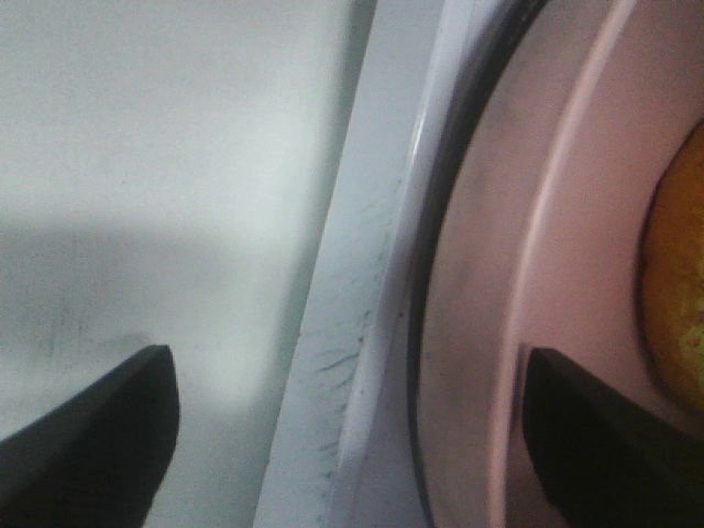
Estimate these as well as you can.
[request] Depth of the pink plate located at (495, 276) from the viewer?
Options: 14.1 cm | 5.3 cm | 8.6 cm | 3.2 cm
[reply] 8.6 cm
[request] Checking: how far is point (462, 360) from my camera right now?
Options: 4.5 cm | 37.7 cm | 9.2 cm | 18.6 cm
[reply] 9.2 cm
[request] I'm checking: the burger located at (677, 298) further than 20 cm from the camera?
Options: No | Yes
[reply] No
